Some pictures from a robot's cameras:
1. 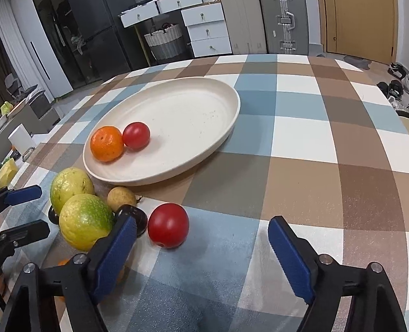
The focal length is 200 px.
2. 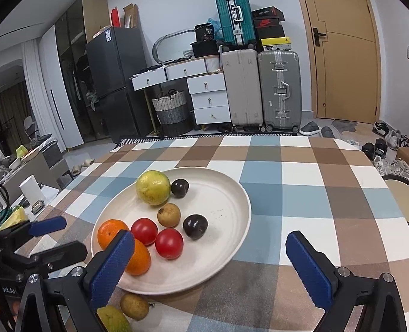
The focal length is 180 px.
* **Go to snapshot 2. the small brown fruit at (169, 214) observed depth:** 8 inches
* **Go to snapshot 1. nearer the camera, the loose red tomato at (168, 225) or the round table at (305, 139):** the loose red tomato
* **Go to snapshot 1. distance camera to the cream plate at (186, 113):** 10 inches
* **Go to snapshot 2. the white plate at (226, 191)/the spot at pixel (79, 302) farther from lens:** the white plate at (226, 191)
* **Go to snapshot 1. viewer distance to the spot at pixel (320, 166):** 6 inches
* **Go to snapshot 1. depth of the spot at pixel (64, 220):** 5 inches
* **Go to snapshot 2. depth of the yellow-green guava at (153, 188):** 9 inches
